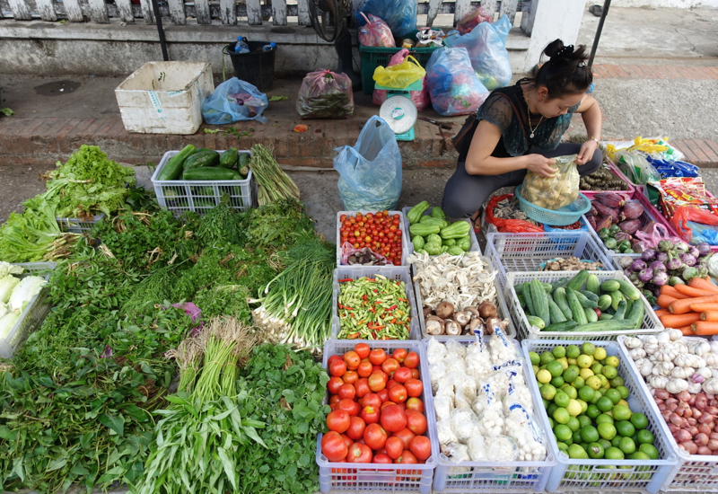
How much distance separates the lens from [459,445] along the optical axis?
206 cm

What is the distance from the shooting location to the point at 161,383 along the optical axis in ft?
8.06

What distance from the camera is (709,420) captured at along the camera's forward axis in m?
2.24

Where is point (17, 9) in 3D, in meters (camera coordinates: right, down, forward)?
(-4.09, -2.84, 5.39)

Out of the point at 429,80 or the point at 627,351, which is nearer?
the point at 627,351

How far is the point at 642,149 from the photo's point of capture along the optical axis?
4102mm

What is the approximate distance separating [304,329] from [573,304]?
1.61m

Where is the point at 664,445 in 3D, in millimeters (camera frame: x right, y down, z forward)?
(1453, 941, 2141)

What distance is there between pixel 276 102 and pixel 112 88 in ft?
6.81

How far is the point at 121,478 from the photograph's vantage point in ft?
6.82

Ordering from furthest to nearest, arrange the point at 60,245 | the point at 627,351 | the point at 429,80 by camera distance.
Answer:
the point at 429,80 → the point at 60,245 → the point at 627,351

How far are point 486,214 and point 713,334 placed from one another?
1.59 m

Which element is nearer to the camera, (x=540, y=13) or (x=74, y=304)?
(x=74, y=304)

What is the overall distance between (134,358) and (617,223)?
138 inches

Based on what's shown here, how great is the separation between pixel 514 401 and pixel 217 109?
12.5 feet

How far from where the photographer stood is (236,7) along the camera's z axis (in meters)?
5.40

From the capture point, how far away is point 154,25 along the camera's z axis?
5.41 meters

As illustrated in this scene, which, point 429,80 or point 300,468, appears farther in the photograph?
point 429,80

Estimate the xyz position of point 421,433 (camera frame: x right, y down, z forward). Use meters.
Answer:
(0.29, 0.87, 2.12)

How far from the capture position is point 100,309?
2.73 m

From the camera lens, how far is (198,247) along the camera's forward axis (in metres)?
3.34

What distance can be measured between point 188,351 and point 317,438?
85cm

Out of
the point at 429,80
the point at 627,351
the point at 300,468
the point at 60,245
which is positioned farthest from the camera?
the point at 429,80
